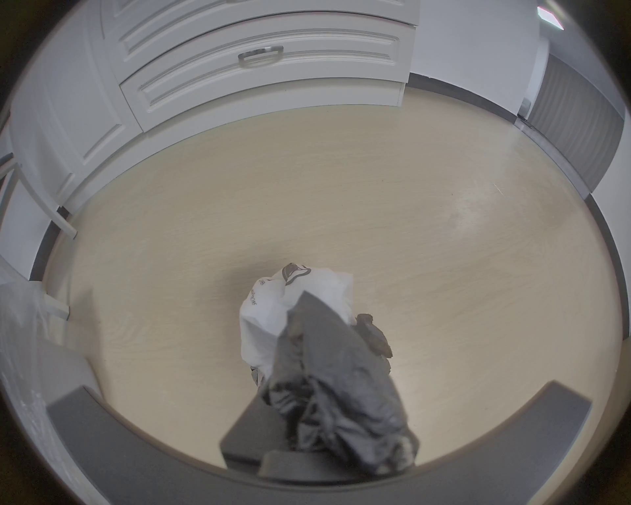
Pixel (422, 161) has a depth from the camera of nine inches.
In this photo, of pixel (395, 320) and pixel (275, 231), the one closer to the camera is pixel (395, 320).
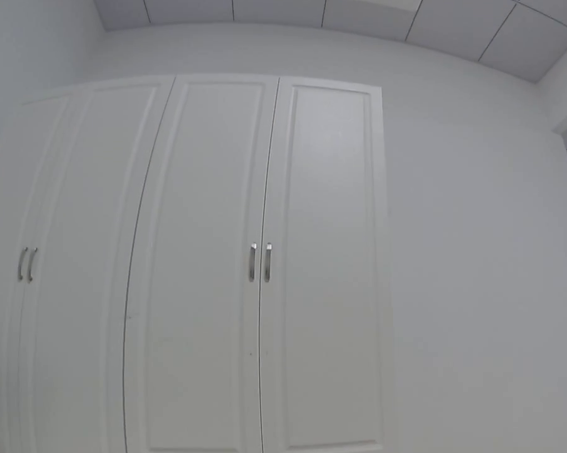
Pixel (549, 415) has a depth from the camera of forty-six inches.
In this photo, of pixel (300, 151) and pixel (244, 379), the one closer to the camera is pixel (244, 379).
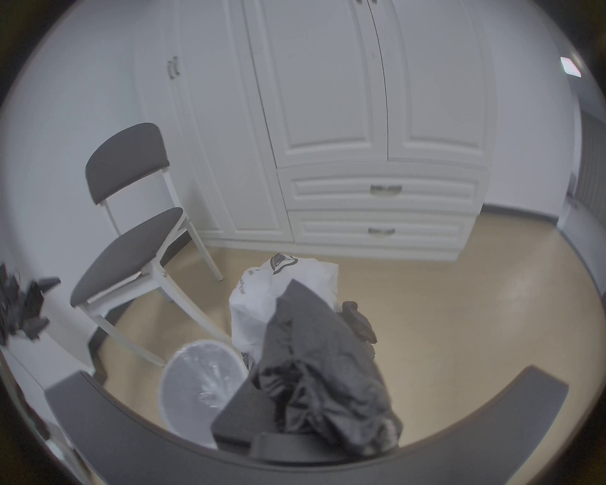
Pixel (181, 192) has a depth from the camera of thirty-two inches.
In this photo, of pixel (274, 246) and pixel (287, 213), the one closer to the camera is pixel (287, 213).
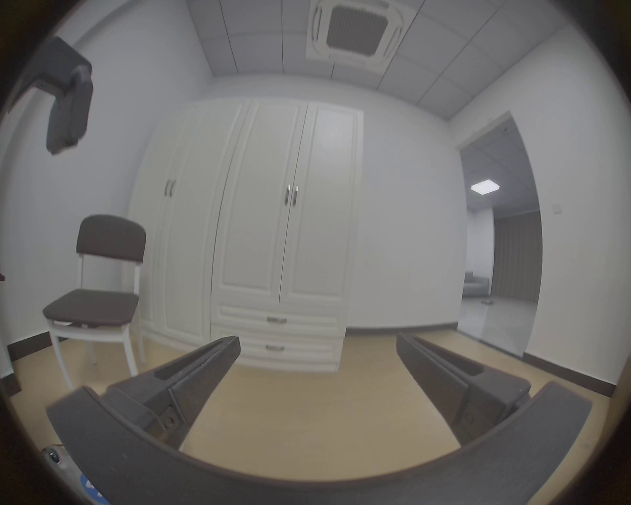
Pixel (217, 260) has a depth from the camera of thirty-four inches.
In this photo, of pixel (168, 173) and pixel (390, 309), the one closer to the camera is pixel (168, 173).
